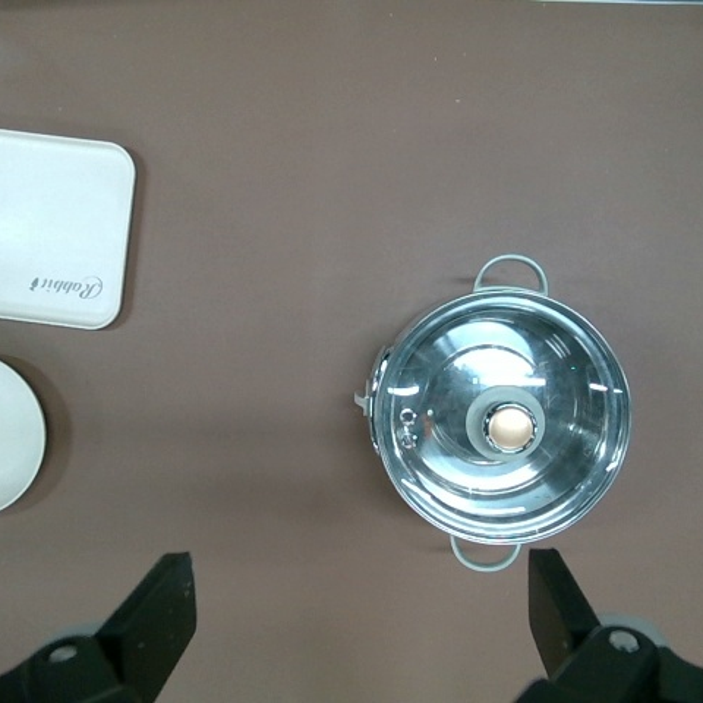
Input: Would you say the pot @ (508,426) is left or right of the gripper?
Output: That's right.
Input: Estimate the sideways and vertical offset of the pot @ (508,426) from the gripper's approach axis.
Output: It's 10.8 cm to the right and 4.0 cm down.
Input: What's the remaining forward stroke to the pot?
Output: That'd be 32.0 cm.
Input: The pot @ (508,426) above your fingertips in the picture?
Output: Yes.
